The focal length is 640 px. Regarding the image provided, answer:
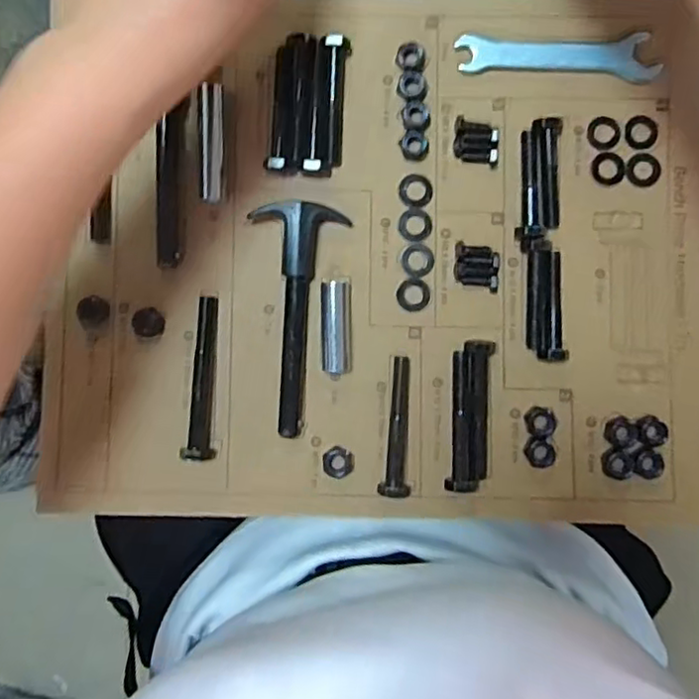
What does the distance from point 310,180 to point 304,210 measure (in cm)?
2.3

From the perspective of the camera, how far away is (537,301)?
36.0cm

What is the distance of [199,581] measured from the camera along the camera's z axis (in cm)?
44.8

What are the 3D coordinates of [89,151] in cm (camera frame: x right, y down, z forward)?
(-9.9, -7.7, 23.8)

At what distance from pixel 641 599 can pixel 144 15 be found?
1.537 ft

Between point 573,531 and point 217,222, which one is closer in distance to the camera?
point 217,222

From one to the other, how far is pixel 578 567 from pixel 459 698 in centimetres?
21.3

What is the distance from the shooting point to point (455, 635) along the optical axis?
10.58 inches

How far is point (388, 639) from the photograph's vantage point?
27.3 cm

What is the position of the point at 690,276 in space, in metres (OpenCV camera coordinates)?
(0.193, -0.043, 0.359)

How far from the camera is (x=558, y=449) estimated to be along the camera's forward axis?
1.225ft

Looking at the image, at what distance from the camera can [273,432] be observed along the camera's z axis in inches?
14.87

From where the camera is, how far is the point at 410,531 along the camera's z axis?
0.411 metres

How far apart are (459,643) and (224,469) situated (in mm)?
168

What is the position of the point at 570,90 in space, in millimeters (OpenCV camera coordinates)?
(126, -148, 348)

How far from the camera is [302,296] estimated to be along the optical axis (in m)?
0.362

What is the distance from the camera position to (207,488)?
0.380 m

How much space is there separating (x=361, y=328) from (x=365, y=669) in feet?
0.562

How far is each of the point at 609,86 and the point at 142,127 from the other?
0.851 feet
